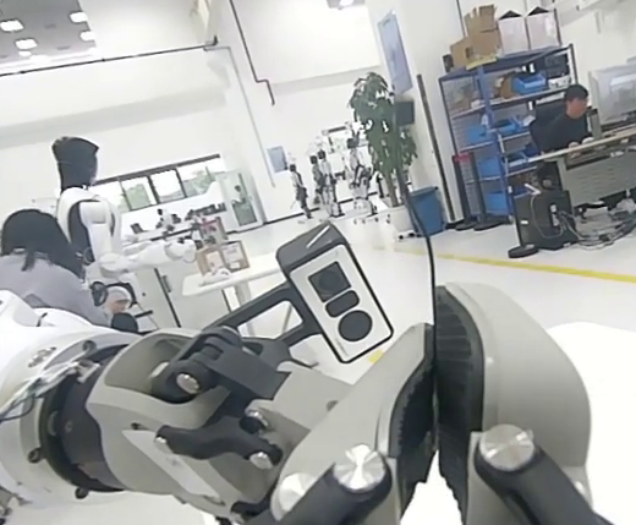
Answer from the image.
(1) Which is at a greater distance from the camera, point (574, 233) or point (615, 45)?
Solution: point (615, 45)
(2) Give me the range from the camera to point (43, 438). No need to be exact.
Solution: 0.3 meters
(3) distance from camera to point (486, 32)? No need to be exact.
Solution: 4.0 meters
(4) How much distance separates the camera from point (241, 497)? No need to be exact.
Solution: 0.2 meters
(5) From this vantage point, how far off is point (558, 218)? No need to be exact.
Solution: 3.7 meters
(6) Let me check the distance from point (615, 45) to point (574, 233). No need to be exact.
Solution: 3.0 meters
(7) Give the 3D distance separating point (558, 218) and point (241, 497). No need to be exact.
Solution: 4.0 meters
